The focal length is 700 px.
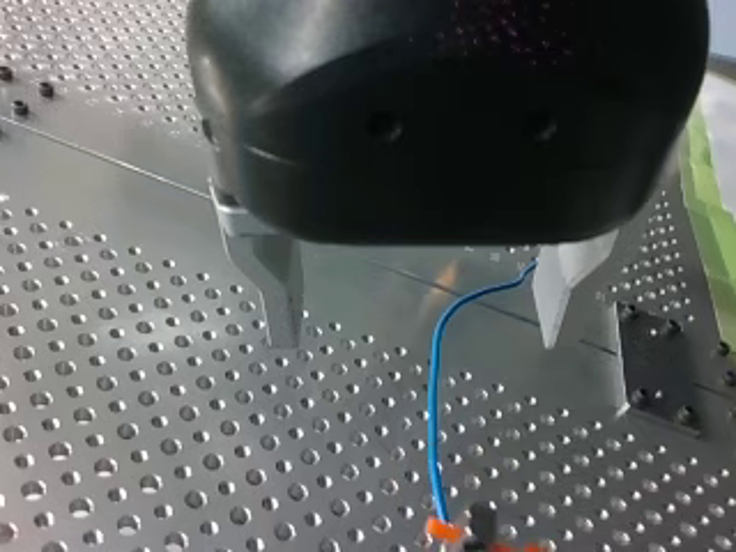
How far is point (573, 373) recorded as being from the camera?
1.400 ft

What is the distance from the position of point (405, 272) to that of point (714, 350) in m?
0.227

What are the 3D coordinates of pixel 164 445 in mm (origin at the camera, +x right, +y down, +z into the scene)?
(-91, 76, 312)

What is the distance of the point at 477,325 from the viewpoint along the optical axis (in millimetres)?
435

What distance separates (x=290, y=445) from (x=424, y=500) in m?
0.068

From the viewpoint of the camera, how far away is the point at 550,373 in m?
0.421

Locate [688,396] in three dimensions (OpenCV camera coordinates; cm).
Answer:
(20.3, 7.7, 44.1)

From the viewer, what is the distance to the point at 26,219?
38.7 centimetres

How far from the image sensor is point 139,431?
31.1 centimetres

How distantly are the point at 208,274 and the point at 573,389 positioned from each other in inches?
8.88

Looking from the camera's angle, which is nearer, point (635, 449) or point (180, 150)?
point (635, 449)

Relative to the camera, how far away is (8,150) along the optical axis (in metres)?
0.425

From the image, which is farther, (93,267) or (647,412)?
(647,412)

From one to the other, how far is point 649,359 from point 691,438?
58 millimetres

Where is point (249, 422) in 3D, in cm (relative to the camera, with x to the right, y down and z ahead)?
(-5.7, 7.0, 33.2)

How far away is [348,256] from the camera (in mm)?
447

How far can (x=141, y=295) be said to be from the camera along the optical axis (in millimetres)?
371

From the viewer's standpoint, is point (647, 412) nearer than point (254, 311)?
No

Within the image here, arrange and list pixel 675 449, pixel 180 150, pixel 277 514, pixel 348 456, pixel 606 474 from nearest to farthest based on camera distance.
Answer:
pixel 277 514 < pixel 348 456 < pixel 606 474 < pixel 675 449 < pixel 180 150

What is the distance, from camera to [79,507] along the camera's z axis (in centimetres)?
28.4

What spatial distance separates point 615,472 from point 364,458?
0.475ft

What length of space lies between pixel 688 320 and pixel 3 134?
47.7 cm

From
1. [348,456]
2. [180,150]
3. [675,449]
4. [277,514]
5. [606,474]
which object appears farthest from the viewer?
[180,150]
